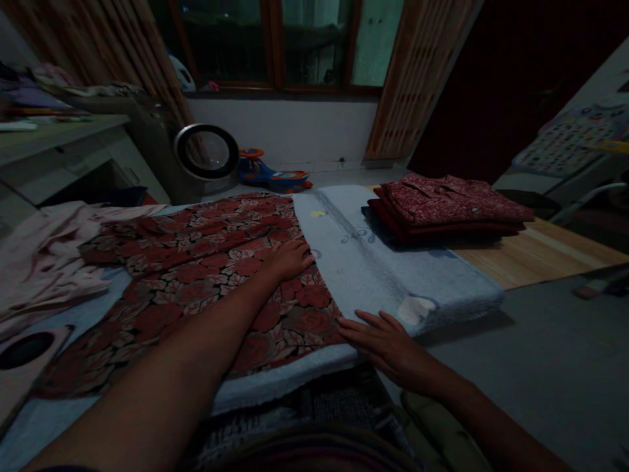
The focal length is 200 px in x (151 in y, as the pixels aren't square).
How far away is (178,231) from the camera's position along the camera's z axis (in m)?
0.553

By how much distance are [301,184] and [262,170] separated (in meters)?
0.399

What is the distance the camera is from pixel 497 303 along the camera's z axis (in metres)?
0.418

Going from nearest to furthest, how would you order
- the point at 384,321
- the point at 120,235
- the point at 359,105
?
the point at 384,321, the point at 120,235, the point at 359,105

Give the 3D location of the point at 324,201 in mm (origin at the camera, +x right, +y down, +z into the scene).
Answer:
(35, -165, 733)

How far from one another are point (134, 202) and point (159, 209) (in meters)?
0.270

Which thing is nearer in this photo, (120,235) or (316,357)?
(316,357)

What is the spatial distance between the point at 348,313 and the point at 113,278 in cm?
49.0

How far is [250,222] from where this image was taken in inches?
23.64

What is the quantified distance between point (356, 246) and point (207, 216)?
47.7 cm

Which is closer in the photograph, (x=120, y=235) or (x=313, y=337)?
(x=313, y=337)

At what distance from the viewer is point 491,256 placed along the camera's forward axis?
501mm

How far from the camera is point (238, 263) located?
1.538ft

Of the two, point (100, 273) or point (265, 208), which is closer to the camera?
point (100, 273)

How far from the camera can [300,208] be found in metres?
0.730

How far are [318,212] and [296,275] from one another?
0.334 meters

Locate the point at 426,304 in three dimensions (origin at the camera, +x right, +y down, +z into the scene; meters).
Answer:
(0.203, 0.164, 0.379)

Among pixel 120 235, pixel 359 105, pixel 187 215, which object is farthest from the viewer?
pixel 359 105

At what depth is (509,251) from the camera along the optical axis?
0.524 metres

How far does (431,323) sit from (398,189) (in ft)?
1.271

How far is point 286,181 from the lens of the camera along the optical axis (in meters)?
1.839

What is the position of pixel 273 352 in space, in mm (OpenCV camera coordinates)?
(-63, 236, 314)

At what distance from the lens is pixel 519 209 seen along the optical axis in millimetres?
447
